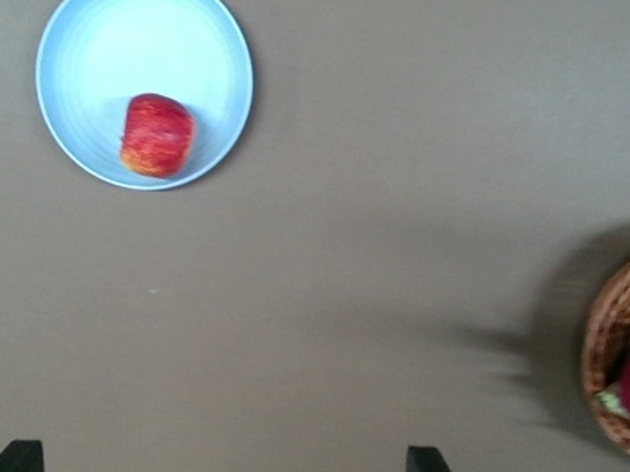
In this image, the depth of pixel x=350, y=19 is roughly 58.0 cm.
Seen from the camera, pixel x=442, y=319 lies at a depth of 63.8 cm.
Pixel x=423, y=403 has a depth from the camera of 65.2 cm.
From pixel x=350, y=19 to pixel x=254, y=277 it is 26.4 cm.
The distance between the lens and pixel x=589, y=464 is 67.8 cm.
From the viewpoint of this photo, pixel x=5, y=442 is 62.7 cm away.
